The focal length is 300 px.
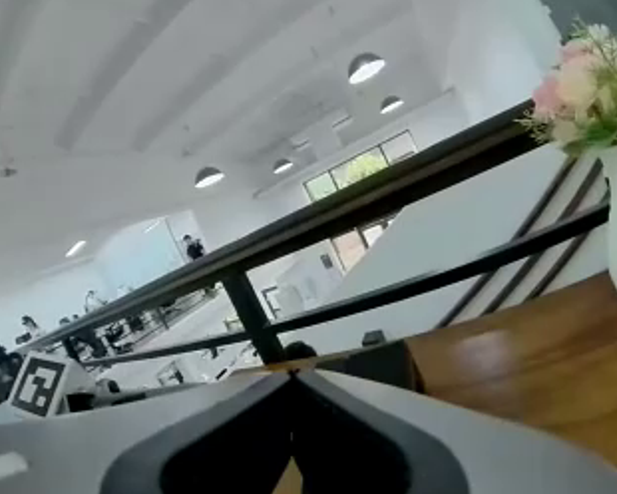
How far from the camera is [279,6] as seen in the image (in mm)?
3795

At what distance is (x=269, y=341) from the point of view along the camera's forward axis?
0.805m

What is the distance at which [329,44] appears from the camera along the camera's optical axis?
4.839 meters

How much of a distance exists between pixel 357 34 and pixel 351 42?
0.185 meters

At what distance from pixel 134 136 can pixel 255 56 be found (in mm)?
2844

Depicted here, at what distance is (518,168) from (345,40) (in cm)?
454.6

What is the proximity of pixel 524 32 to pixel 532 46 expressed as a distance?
181 mm

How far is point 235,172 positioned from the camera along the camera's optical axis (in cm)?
689.1

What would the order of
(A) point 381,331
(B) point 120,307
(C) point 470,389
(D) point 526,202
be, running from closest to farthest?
(C) point 470,389
(B) point 120,307
(D) point 526,202
(A) point 381,331

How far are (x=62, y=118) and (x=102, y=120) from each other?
73.2 cm

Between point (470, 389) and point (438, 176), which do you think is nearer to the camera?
point (470, 389)

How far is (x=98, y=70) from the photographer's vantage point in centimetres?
333.9

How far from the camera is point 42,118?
3.417 metres

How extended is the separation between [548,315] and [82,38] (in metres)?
4.763

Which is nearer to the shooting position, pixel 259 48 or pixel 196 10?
pixel 196 10

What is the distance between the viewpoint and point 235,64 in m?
4.665

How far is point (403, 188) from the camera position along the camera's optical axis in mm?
576

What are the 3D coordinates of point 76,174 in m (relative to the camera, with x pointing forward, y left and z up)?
(4.699, 4.408, 1.336)

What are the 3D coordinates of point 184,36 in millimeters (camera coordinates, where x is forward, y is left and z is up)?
(3603, 1815, 3083)

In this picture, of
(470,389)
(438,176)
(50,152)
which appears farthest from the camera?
(50,152)

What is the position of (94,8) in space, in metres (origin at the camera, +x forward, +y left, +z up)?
(2.381, 2.467, 2.737)

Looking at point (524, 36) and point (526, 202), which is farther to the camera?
point (524, 36)

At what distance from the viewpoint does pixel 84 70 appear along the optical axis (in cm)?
317.1
